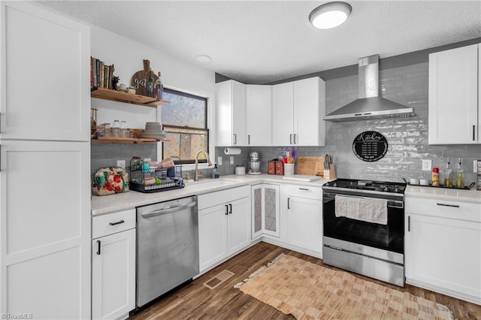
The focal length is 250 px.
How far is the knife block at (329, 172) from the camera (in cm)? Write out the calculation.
Edges: (331, 163), (331, 180)
Physical size ≈ 22.3 cm
Size in the image = 180 - 163 = 17 px
Depth = focal length · physical size / size in the image = 250 · 22.3 / 17 = 327.9 cm
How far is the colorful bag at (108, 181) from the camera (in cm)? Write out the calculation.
Edges: (91, 181), (128, 181)
Physical size ≈ 33.9 cm
Size in the image = 128 - 91 = 37 px
Depth = focal length · physical size / size in the image = 250 · 33.9 / 37 = 229.1 cm
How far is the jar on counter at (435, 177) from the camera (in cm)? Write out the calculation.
Edges: (435, 167), (435, 186)
Physical size ≈ 21.3 cm
Size in the image = 186 - 167 = 19 px
Depth = focal length · physical size / size in the image = 250 · 21.3 / 19 = 280.3 cm
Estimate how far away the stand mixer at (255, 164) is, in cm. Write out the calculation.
Edges: (254, 151), (254, 174)
Physical size ≈ 37.9 cm
Size in the image = 174 - 151 = 23 px
Depth = focal length · physical size / size in the image = 250 · 37.9 / 23 = 412.0 cm
